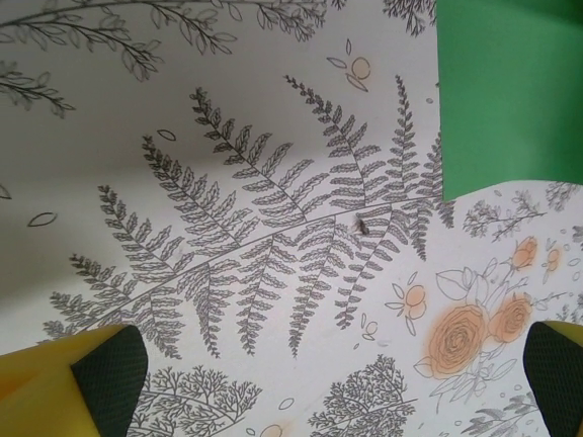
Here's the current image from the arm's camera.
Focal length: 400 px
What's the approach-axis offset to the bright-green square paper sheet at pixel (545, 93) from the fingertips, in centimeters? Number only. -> 11.9
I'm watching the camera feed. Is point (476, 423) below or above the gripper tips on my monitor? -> Below
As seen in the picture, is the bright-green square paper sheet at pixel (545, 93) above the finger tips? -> Yes
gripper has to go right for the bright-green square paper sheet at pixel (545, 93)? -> Yes
